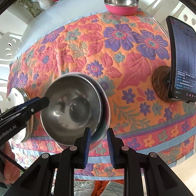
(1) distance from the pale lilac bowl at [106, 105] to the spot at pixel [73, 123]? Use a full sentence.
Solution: The distance separating the pale lilac bowl at [106, 105] and the spot at pixel [73, 123] is roughly 6.3 centimetres.
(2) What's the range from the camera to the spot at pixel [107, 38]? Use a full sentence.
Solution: Seen from the camera, the spot at pixel [107, 38] lies at a depth of 22.5 centimetres.
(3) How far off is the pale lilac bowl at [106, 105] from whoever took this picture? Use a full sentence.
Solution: From the viewpoint of this photo, the pale lilac bowl at [106, 105] is 13.3 centimetres away.
